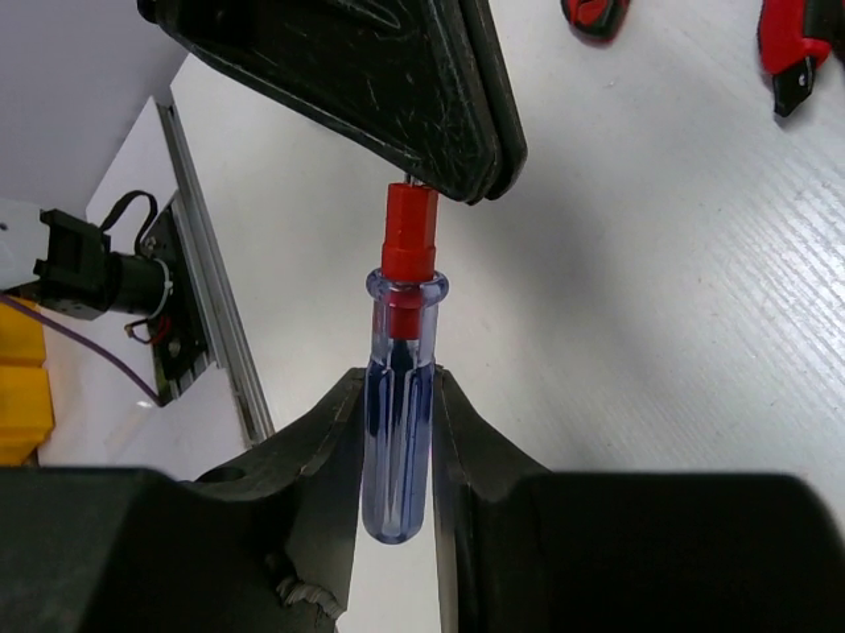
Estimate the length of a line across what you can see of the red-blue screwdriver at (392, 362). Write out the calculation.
Real size ≈ 1.7 cm
Edges: (369, 362), (435, 364)
Apparent size = √((435 - 369)² + (364 - 362)²) = 66 px
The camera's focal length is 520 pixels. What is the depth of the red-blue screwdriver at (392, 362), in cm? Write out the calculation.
Distance from the camera = focal length × real size / apparent size = 520 × 1.7 / 66 = 13.4 cm
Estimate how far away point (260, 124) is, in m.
0.509
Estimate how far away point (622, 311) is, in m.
0.266
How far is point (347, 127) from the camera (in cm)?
11.5
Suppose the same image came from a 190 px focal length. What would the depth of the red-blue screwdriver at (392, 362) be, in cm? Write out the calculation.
Distance from the camera = focal length × real size / apparent size = 190 × 1.7 / 66 = 4.9 cm
